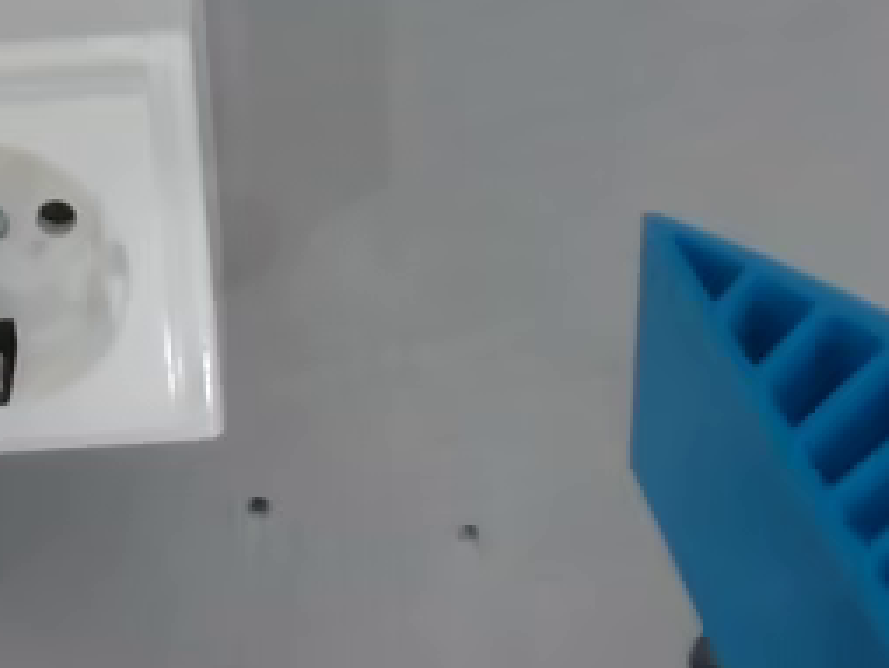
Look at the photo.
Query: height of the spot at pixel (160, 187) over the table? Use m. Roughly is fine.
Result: 0.05 m.
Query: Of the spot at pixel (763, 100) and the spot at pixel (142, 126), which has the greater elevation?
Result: The spot at pixel (142, 126).
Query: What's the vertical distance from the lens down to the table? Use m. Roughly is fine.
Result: 0.30 m.
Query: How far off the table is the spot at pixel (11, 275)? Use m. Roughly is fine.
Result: 0.03 m.
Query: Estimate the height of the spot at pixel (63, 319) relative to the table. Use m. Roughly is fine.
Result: 0.04 m.
